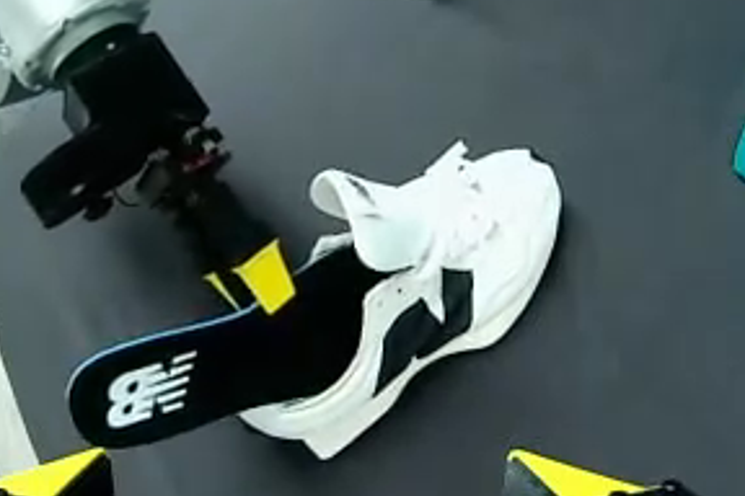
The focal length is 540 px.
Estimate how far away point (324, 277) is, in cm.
35.1
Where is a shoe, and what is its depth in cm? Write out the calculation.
Pixel: (459, 241)
Edges: (366, 430), (454, 148)
Span in the image = sqrt((454 - 366)**2 + (430 - 148)**2) = 295 px
Real span ~ 21.1 cm
Distance from the camera = focal length * real span / span in the image = 540 * 21.1 / 295 = 38.6 cm
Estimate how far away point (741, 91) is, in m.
0.37
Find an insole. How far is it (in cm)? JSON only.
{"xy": [153, 388], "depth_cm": 30.5}
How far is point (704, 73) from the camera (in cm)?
39.4
